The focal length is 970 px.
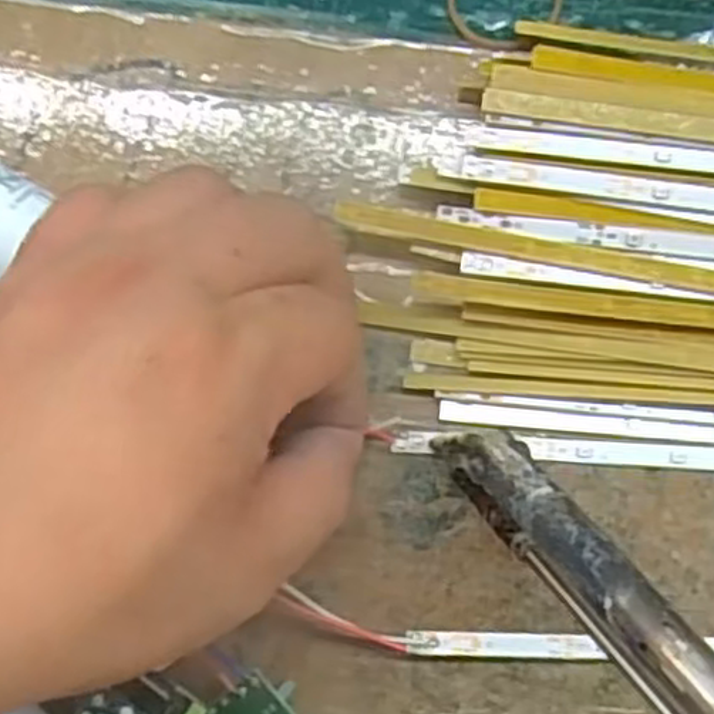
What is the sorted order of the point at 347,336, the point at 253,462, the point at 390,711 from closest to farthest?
1. the point at 253,462
2. the point at 347,336
3. the point at 390,711

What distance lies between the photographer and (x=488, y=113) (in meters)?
0.256

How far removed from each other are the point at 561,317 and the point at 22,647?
0.152 m

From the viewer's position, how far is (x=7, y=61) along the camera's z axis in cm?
27.6

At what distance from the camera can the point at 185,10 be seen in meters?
0.277

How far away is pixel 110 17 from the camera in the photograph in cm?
27.6

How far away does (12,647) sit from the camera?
0.567 ft

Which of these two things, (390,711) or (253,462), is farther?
(390,711)

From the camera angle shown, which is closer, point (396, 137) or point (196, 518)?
point (196, 518)

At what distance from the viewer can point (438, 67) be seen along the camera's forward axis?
0.892 ft

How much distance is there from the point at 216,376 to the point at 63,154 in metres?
0.119

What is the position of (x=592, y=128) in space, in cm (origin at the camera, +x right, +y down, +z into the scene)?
(6.2, -6.0, 25.3)

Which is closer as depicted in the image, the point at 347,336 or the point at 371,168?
the point at 347,336

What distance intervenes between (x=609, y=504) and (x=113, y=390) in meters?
0.143

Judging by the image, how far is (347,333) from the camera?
215 millimetres

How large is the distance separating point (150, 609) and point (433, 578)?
0.317ft

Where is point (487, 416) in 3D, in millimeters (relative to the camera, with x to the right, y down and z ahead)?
(35, 16, 260)

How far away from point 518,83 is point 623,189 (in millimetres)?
39

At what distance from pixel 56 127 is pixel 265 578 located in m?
0.145

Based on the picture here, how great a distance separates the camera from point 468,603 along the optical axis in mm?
258

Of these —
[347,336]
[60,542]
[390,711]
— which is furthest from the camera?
[390,711]

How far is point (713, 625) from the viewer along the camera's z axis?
0.833 ft

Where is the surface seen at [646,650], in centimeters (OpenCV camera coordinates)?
(5.8, 5.9, 19.0)
